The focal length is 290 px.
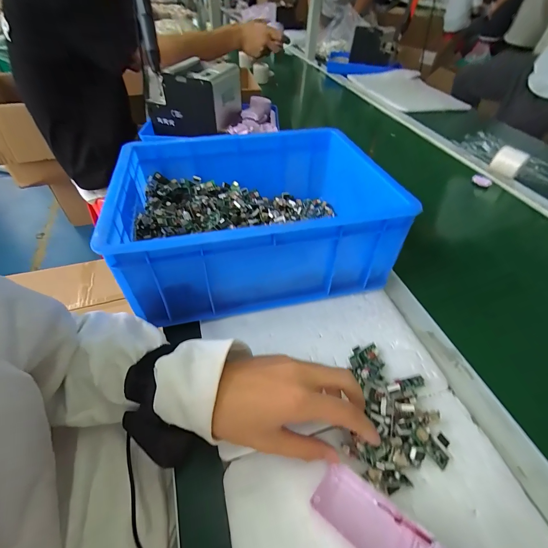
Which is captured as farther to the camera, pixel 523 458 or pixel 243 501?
pixel 523 458

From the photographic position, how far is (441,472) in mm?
261

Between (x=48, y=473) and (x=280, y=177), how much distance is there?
1.581 ft

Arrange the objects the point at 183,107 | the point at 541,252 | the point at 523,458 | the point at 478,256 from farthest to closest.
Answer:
the point at 478,256 → the point at 541,252 → the point at 183,107 → the point at 523,458

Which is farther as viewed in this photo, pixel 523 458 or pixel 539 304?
pixel 539 304

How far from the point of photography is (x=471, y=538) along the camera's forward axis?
0.765ft

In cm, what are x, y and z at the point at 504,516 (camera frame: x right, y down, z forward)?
(19.0, 20.0, 24.1)

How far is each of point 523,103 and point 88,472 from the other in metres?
1.649

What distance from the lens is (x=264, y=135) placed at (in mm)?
462

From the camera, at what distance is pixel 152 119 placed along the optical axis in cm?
68.2

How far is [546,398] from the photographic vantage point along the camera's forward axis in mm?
669

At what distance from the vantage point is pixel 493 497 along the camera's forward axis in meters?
0.250

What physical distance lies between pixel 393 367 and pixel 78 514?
1.137 ft

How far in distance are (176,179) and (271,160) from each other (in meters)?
0.157

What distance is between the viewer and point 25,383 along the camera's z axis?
0.203 meters

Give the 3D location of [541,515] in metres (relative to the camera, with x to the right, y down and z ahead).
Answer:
(0.226, 0.204, 0.248)

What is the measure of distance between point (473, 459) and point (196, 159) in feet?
1.631

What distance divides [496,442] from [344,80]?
1.276 meters

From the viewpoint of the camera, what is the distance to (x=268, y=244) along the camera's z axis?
30.2 cm

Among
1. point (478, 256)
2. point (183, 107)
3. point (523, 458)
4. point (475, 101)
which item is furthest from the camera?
point (475, 101)

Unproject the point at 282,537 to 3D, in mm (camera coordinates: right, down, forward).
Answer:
(7, 205, 227)

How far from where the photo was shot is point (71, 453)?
11.22 inches

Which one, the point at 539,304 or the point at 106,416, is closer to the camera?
the point at 106,416
